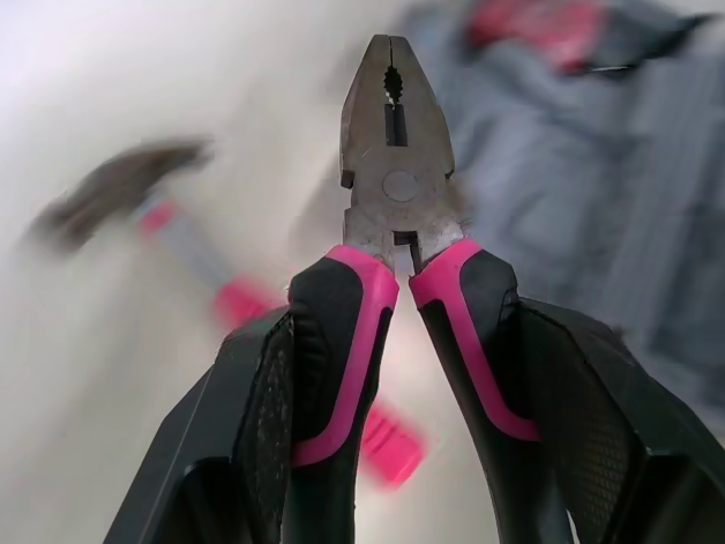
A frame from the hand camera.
depth to the pliers @ 390,191 = 10.8cm.
range offset point 656,81 behind point 562,358 = 14.9cm.
closer: point 620,370 or point 349,179 = Point 620,370.
point 337,474 distance from viewpoint = 7.6cm.
point 562,341 depth estimate = 7.6cm.
3D distance between point 349,179 and the pliers @ 390,191 = 1.2cm.
point 494,434 depth value = 8.0cm.
